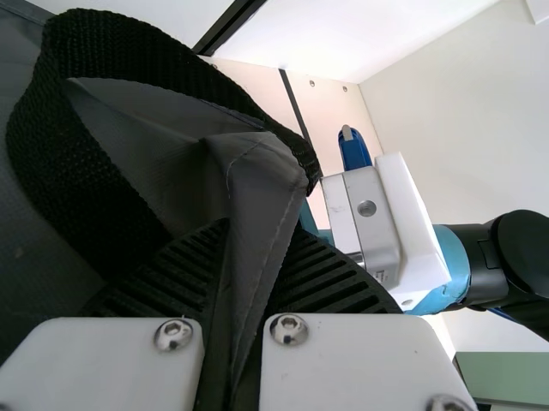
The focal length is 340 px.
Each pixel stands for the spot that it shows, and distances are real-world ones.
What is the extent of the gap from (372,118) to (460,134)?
0.206 m

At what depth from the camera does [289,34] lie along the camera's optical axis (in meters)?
0.513

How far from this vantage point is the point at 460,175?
73.9 cm

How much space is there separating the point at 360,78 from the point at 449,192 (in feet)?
1.126

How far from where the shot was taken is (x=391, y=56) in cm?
74.3

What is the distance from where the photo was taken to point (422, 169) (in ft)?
2.584

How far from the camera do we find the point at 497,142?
678 millimetres

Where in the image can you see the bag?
(257, 184)

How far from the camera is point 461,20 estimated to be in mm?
666

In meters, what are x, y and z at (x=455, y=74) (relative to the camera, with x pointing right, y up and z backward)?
(0.381, 0.267, -0.700)

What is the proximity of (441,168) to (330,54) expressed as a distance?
366 millimetres

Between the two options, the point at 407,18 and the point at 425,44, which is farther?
the point at 425,44

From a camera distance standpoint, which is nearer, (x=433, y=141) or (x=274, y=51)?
(x=274, y=51)

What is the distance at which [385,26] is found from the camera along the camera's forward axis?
1.959ft

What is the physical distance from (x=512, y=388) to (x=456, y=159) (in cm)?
167.2

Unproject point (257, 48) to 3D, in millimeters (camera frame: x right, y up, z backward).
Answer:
(-26, 237, -519)

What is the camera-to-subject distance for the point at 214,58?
50.0 cm
